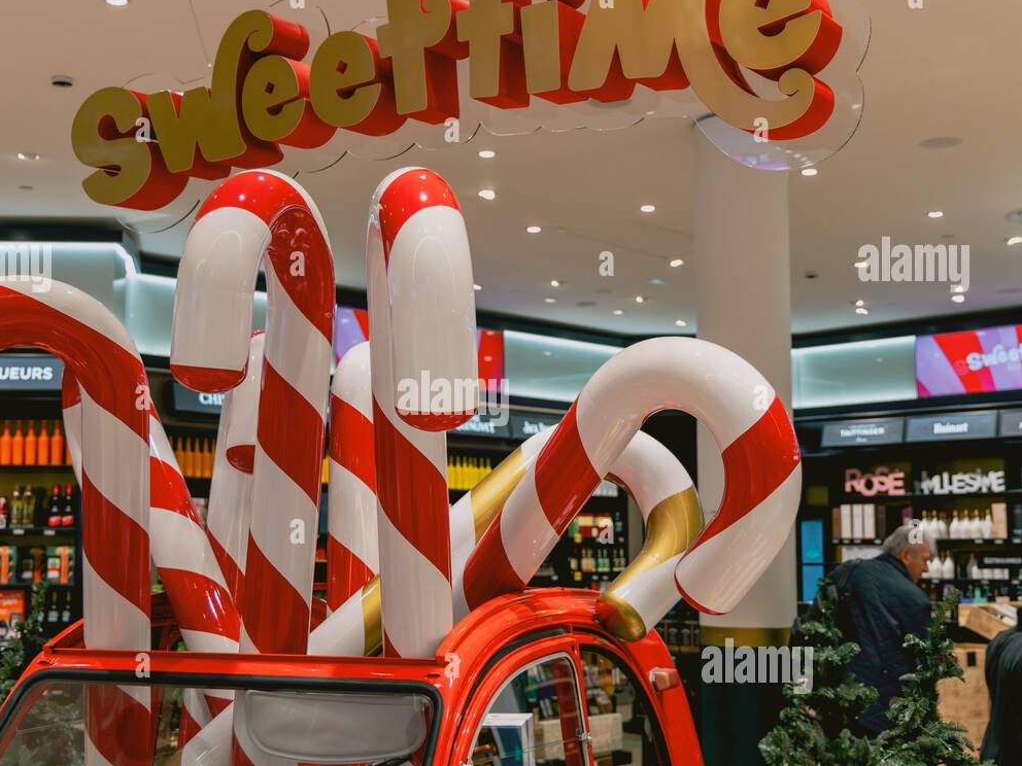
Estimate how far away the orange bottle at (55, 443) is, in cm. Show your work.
Edges: (58, 420), (54, 465)
Real span ~ 32.1 cm
Span in pixels = sqrt((58 - 54)**2 + (465 - 420)**2) = 45 px
Focal length ~ 1150 px
Distance from the camera = focal length * real span / span in pixels = 1150 * 32.1 / 45 = 820.3 cm
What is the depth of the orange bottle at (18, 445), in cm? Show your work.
Edges: (18, 421), (18, 464)
Real span ~ 30.8 cm
Span in pixels = 464 - 421 = 43 px
Distance from the camera = focal length * real span / span in pixels = 1150 * 30.8 / 43 = 823.7 cm
